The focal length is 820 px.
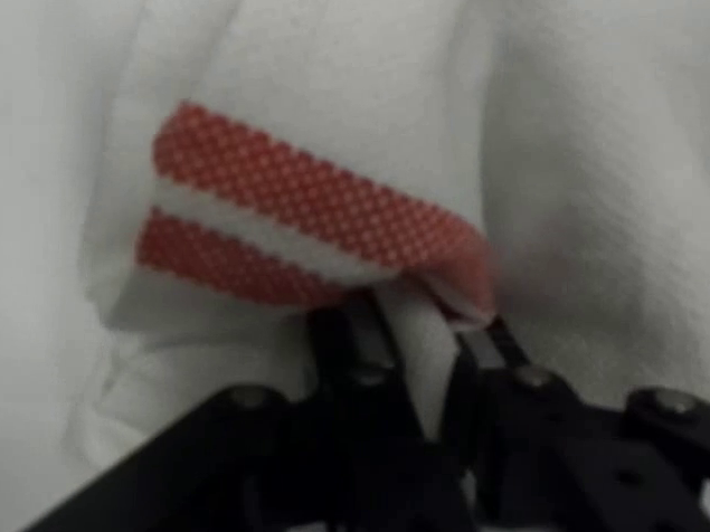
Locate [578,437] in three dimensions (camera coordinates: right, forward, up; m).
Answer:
(0.029, 0.113, -0.023)

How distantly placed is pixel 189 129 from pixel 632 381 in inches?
3.85

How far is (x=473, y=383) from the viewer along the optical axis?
0.451 feet

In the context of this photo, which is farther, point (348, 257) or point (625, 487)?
point (348, 257)

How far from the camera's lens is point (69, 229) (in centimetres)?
18.3

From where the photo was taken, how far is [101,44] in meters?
0.172

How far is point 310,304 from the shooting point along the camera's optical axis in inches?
6.00

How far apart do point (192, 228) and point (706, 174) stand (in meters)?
0.104

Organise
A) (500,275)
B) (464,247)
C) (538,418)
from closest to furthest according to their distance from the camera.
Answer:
1. (538,418)
2. (464,247)
3. (500,275)

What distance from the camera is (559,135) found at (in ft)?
0.518

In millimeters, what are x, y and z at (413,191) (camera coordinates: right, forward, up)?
(9, 139, 12)

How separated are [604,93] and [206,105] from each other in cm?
7.3

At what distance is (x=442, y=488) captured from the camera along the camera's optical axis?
0.099m

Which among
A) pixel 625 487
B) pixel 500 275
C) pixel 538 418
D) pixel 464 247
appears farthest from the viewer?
pixel 500 275

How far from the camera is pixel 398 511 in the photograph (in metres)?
0.095

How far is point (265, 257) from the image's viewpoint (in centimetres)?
14.4

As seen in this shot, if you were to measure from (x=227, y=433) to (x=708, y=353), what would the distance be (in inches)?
3.71

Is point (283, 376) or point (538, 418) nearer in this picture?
point (538, 418)

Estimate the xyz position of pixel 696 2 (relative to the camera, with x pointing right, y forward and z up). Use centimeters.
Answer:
(6.5, 16.8, 5.1)

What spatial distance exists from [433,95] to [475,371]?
0.047 m

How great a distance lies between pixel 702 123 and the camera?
173 mm

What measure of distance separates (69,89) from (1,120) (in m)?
0.018

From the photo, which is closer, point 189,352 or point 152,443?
point 152,443
